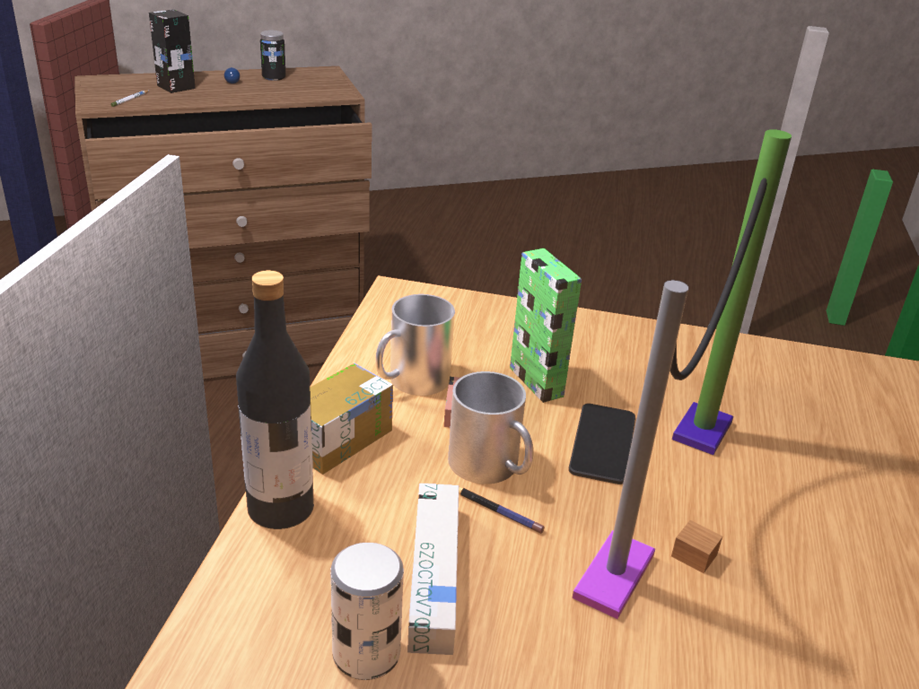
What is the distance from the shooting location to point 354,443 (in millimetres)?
1151

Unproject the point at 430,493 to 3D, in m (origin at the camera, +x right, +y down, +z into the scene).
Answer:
(-0.033, 0.169, 1.052)

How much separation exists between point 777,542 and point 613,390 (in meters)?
0.325

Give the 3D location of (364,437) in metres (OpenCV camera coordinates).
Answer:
(-0.118, 0.116, 1.163)

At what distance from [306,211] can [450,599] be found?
170.2 cm

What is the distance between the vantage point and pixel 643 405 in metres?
0.880

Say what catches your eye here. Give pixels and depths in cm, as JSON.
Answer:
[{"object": "mug", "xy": [419, 344], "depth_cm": 123.0}]

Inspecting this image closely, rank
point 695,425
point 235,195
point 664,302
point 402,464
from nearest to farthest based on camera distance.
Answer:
point 664,302 → point 402,464 → point 695,425 → point 235,195

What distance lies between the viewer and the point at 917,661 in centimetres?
94.3

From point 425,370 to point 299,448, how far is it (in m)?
0.295

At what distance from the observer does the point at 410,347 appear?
4.052 feet

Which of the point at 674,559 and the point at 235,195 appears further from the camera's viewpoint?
the point at 235,195

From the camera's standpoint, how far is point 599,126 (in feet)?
13.923

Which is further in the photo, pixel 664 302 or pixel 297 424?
pixel 297 424

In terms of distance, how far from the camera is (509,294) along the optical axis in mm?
3340

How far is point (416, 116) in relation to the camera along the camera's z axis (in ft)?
12.866

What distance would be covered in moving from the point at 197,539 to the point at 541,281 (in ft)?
3.380

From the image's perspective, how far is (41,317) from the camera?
4.014 ft
